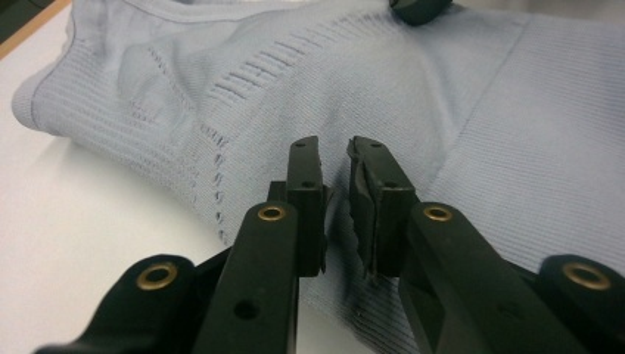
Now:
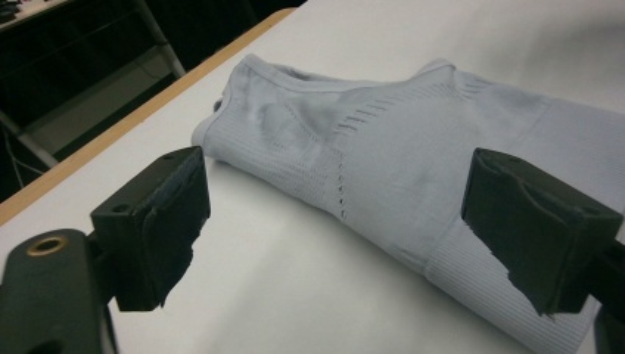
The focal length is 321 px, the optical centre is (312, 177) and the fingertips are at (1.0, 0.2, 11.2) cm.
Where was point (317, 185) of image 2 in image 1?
[187, 185]
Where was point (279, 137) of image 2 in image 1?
[140, 104]
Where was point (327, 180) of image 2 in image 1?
[200, 180]
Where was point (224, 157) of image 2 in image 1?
[68, 135]
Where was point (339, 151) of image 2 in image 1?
[217, 132]
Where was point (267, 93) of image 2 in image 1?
[135, 27]
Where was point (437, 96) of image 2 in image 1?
[369, 35]
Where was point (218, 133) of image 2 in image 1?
[51, 99]
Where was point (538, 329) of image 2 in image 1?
out of view
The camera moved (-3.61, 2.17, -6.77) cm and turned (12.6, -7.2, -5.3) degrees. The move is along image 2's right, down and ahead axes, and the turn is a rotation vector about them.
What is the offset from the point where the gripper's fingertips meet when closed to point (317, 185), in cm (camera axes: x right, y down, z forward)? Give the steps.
Match in image 1: (187, 185)
Lens distortion: small
Without the rotation = (187, 185) rotated by (-12.6, 7.2, 5.3) degrees = (226, 246)
Disparity in x = 226 − 317 = -91 px
Pixels from centre = 226 − 312 = -86 px
Depth = (focal length × move right − pixels from centre × move ahead) ÷ disparity = (321 × (-3.61) − (-86) × (-6.77)) ÷ (-91) = (-1158.81 − 582.22) ÷ (-91) = -1741.03 ÷ (-91) = 19.1 cm
Right of the camera = (x − centre x) × depth ÷ focal length = (317 − 312) × 19.1 ÷ 321 = 0.3 cm
Down from the camera = (y − centre y) × depth ÷ focal length = (185 − 177) × 19.1 ÷ 321 = 0.5 cm
Offset = (right, down, depth) − fingertips = (0.3, 0.5, 19.1) − (1.0, 0.2, 11.2) = (-0.7, 0.3, 7.9) cm
Between the fingers? no
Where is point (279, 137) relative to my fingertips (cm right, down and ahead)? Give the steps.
Match in image 1: (140, 104)
Lens distortion: small
Without the rotation = (140, 104) rotated by (-12.6, 7.2, 5.3) degrees = (197, 165)
Disparity in x = 197 − 279 = -82 px
Pixels from centre = 197 − 312 = -115 px
Depth = (focal length × move right − pixels from centre × move ahead) ÷ disparity = (321 × (-3.61) − (-115) × (-6.77)) ÷ (-82) = (-1158.81 − 778.55) ÷ (-82) = -1937.36 ÷ (-82) = 23.6 cm
Right of the camera = (x − centre x) × depth ÷ focal length = (279 − 312) × 23.6 ÷ 321 = -2.4 cm
Down from the camera = (y − centre y) × depth ÷ focal length = (137 − 177) × 23.6 ÷ 321 = -2.9 cm
Offset = (right, down, depth) − fingertips = (-2.4, -2.9, 23.6) − (1.0, 0.2, 11.2) = (-3.4, -3.1, 12.4) cm
Between the fingers? no
